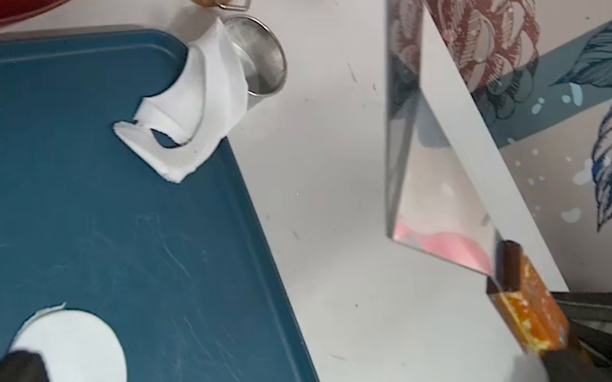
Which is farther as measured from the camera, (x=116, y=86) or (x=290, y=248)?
(x=290, y=248)

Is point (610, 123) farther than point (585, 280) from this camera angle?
No

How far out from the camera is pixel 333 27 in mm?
552

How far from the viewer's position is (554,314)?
219 mm

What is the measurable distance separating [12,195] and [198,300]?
5.11 inches

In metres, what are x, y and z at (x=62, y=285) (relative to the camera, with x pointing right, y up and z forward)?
(-0.137, -0.047, 0.313)

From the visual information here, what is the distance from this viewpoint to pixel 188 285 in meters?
0.363

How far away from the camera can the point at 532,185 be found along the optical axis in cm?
77.3

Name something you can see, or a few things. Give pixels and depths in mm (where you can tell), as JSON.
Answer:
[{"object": "steel ring", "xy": [258, 58]}, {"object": "round white dumpling wrapper", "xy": [83, 376], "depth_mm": 307}]

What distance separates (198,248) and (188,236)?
0.034ft

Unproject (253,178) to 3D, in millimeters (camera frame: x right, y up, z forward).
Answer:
(-42, 13, 430)

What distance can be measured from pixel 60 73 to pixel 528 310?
0.979 feet

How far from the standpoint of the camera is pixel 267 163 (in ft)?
1.453

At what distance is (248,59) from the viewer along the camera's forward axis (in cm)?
46.1

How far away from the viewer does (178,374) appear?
34.5 centimetres

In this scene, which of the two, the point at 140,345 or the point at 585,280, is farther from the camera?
the point at 585,280

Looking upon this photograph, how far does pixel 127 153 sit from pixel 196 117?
5.9 cm

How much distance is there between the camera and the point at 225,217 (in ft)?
1.302
